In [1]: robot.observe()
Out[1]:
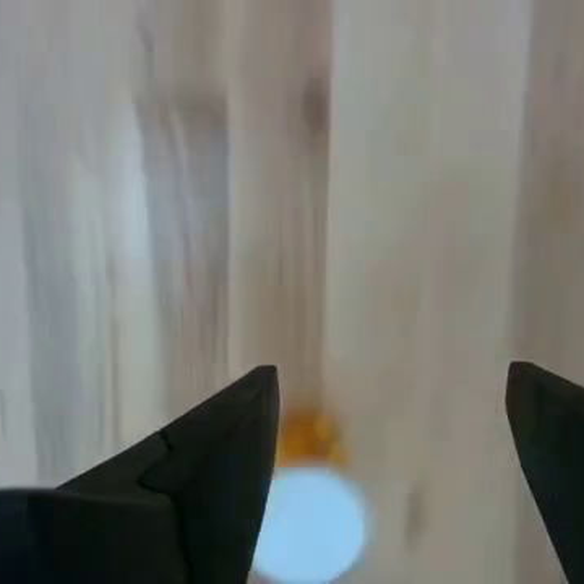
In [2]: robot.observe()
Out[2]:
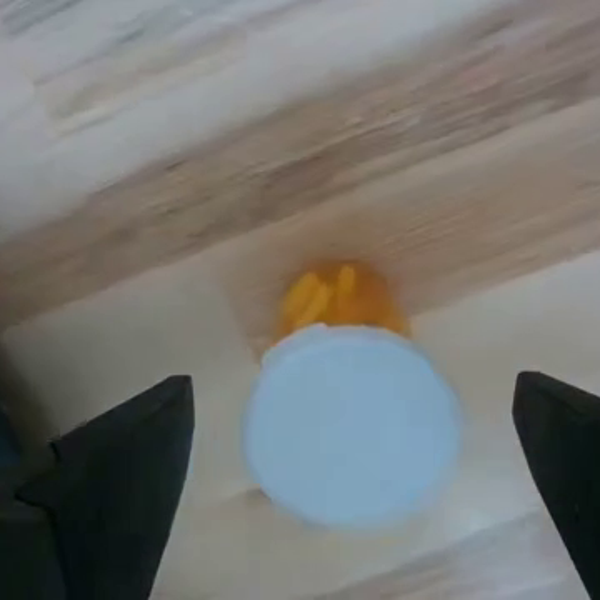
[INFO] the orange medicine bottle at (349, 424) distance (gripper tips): 0.4 inches.
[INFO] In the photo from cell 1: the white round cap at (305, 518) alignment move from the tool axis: 0.9 inches left, 3.1 inches down.
